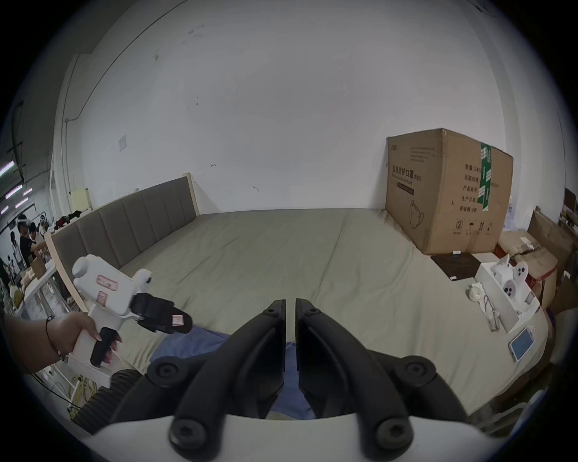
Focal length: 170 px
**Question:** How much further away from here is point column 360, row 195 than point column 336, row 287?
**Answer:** 62.4 centimetres

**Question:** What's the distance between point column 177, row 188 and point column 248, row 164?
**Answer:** 58.6 centimetres

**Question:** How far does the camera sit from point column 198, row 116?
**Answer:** 102.8 centimetres

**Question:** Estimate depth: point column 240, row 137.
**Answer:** 107.0 centimetres

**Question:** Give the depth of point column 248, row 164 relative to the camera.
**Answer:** 114.6 centimetres

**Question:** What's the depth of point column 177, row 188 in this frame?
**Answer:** 110.8 centimetres

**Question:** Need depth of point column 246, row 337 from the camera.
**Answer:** 6.6 centimetres

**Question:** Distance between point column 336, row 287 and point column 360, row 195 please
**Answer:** 82.6 centimetres

